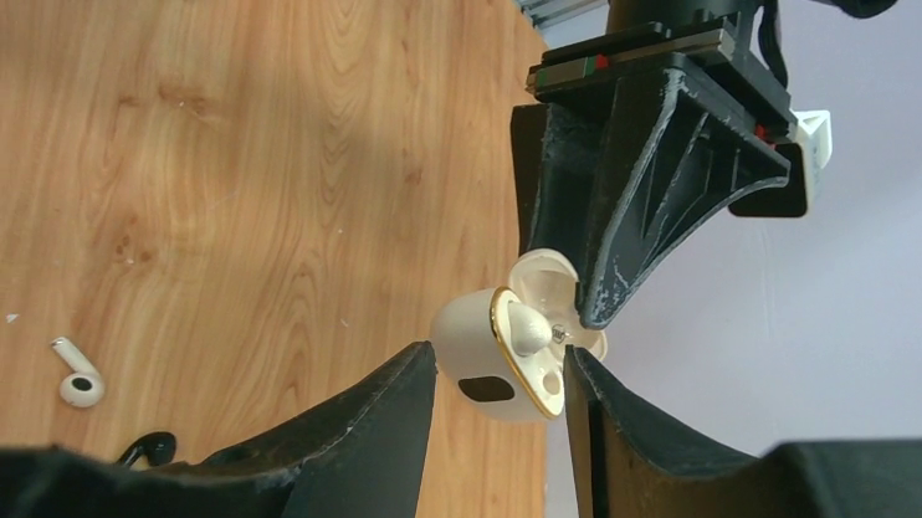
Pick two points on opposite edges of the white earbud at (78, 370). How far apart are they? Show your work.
Real span ~ 2.7 cm
Edges: (75, 346), (84, 406)
Span in the image = sqrt((84 - 75)**2 + (406 - 346)**2) = 61 px
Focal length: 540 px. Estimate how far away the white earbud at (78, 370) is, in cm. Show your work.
Distance = focal length * real span / span in the image = 540 * 2.7 / 61 = 23.9 cm
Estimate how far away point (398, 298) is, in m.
0.417
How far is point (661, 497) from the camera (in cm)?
4.5
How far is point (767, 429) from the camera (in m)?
0.486
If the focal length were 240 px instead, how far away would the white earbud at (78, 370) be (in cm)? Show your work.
Distance = focal length * real span / span in the image = 240 * 2.7 / 61 = 10.6 cm
